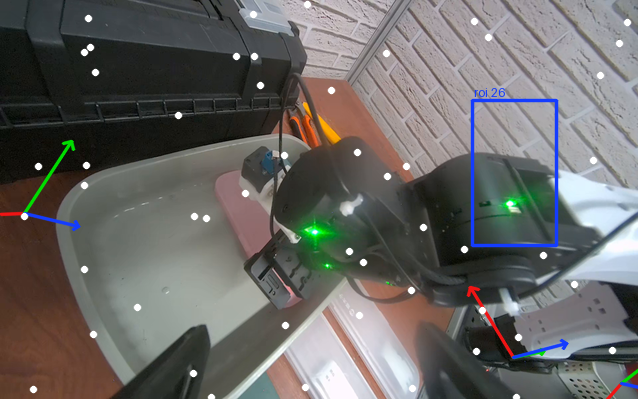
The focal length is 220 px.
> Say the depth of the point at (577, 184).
Approximately 146 millimetres.
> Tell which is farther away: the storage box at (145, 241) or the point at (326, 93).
The point at (326, 93).
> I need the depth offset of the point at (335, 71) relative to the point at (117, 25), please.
Approximately 567 millimetres.
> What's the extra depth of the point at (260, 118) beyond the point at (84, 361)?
Approximately 159 millimetres.
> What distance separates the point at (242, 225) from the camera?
Approximately 342 millimetres.
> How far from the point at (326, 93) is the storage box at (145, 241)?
Approximately 604 millimetres.
